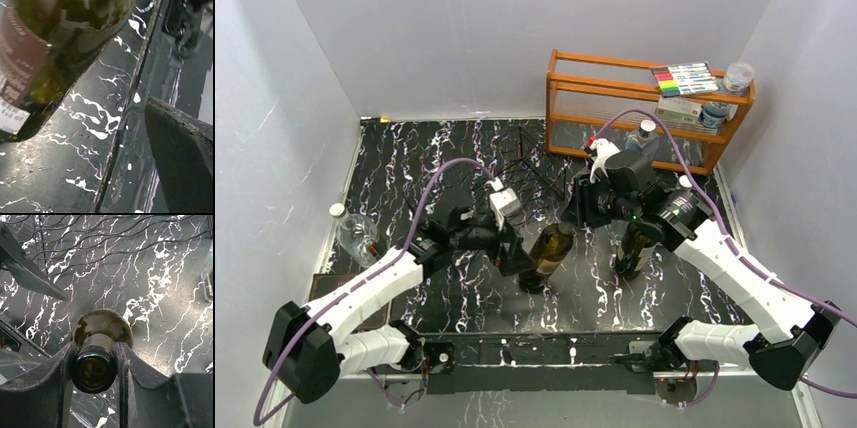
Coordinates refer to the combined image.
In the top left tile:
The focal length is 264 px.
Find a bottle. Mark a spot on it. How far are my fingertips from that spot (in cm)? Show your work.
Where the fingertips would meet: at (65, 102), depth ≈ 14.9 cm
Bottle: at (60, 31), depth ≈ 14.0 cm
Ahead = object depth − fingertip depth = 14.0 − 14.9 = -0.9 cm
Right of the fingertips ≈ -0.3 cm
Down from the fingertips ≈ -3.8 cm
Total distance = √(ahead² + right² + down²) = √((-0.9)² + (-0.3)² + (-3.8)²) = 3.9 cm
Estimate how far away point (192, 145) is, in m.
0.091
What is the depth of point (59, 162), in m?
0.310
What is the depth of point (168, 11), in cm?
43.7
